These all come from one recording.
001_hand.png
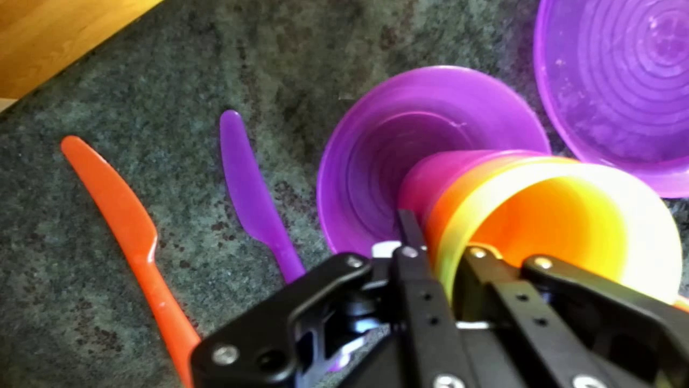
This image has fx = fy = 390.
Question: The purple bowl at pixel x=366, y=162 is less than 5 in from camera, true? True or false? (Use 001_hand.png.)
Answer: False

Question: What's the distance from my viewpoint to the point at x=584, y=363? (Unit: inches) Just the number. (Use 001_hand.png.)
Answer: 2.9

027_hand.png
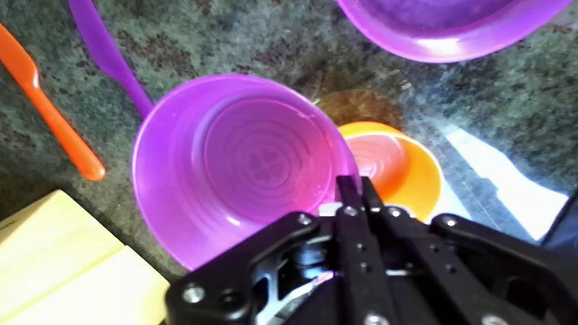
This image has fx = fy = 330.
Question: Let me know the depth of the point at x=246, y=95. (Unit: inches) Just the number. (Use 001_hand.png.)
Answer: 8.8

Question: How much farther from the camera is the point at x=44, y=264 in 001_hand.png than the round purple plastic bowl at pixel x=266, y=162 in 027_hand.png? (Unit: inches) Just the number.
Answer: 1.2

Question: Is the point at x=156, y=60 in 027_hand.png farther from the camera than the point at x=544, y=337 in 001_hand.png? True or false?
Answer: True

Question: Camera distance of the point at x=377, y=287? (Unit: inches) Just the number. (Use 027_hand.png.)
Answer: 3.1

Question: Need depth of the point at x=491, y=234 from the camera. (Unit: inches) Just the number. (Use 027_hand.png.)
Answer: 4.4

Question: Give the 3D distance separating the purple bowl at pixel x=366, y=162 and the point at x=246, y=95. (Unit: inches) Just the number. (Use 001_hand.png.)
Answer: 3.1

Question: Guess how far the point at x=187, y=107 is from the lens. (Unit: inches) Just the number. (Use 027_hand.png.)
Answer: 6.8

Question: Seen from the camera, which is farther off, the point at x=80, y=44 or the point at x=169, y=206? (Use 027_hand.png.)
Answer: point at x=80, y=44

